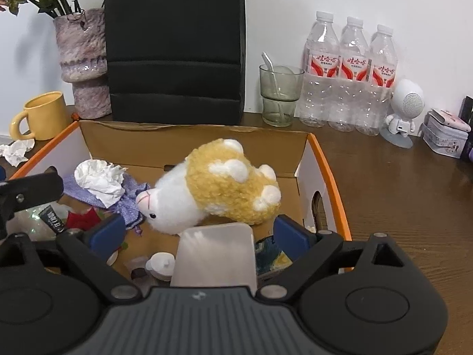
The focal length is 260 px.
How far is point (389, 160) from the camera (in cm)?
36.5
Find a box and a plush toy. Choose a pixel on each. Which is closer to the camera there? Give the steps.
Box: at (145, 148), depth: about 35.2 cm
Plush toy: at (215, 179), depth: about 20.2 cm
Depths: 20.2 < 35.2
Closer to the camera: plush toy
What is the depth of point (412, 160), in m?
0.364
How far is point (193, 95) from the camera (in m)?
0.438
